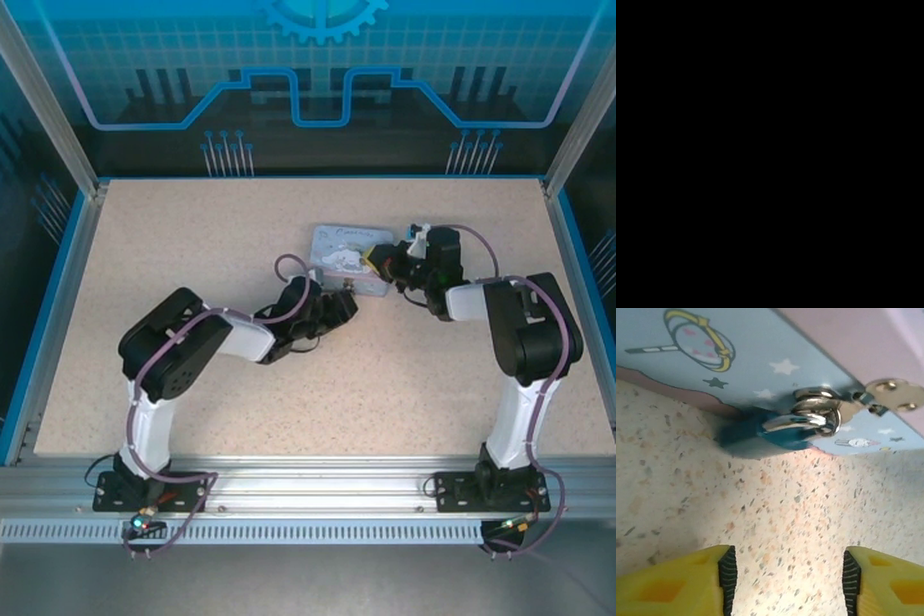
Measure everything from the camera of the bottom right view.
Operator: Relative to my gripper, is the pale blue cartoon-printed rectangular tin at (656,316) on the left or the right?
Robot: left
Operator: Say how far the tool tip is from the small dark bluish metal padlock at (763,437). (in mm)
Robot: 40 millimetres
